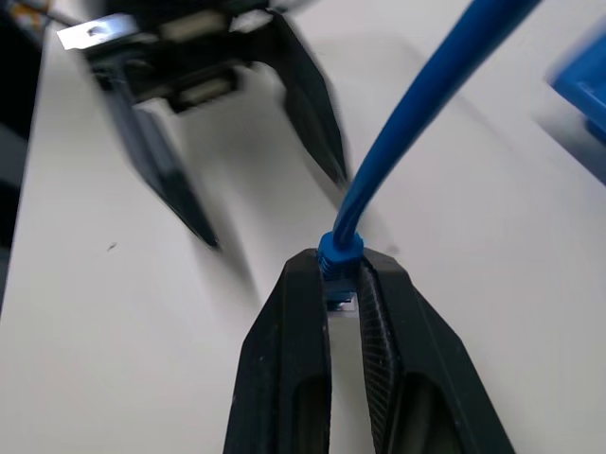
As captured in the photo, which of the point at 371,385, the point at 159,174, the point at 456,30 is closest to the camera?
the point at 456,30

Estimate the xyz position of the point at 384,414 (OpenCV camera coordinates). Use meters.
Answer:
(0.015, 0.033, 0.065)

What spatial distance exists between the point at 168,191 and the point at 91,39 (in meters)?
0.059

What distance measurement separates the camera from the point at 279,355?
0.203 ft

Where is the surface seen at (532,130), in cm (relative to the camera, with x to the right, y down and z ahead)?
(12.5, -5.1, 19.7)

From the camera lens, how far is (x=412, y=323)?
6.7 centimetres

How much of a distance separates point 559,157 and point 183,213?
0.185 metres

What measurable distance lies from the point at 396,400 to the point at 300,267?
32mm

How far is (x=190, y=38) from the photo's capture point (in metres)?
0.138

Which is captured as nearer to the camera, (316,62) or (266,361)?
(266,361)

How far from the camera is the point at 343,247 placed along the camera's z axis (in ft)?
0.278

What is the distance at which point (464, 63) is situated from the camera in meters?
0.050

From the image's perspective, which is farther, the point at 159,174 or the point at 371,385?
the point at 159,174

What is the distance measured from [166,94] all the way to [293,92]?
0.170 ft

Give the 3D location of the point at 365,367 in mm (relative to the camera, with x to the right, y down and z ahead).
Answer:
(14, 29, 77)

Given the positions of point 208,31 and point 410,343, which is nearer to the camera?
point 410,343

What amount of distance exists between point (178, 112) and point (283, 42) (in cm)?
5.5

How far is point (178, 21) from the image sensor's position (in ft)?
0.430

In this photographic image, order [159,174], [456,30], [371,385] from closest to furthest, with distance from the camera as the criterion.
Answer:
[456,30], [371,385], [159,174]

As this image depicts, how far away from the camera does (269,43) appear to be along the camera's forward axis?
156 mm

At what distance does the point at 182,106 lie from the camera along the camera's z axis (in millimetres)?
163

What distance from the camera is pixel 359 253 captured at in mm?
85
